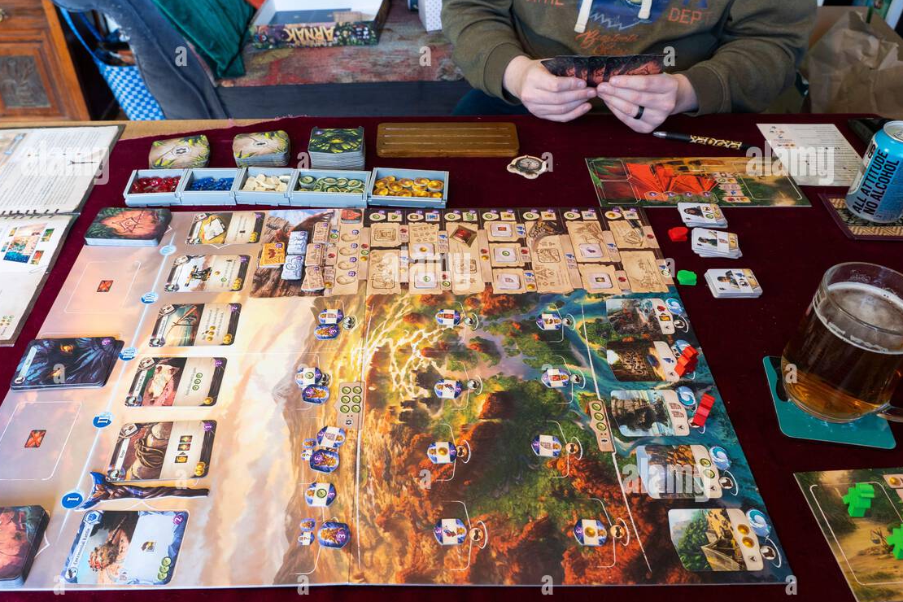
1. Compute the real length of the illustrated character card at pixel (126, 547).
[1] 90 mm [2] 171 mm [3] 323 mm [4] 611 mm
1
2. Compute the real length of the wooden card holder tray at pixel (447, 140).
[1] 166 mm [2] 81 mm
1
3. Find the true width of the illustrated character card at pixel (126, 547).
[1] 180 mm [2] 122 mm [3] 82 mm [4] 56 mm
4
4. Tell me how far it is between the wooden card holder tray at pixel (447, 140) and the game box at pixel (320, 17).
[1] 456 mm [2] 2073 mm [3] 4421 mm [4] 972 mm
4
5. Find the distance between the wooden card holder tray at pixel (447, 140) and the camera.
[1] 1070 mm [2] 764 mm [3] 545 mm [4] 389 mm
1
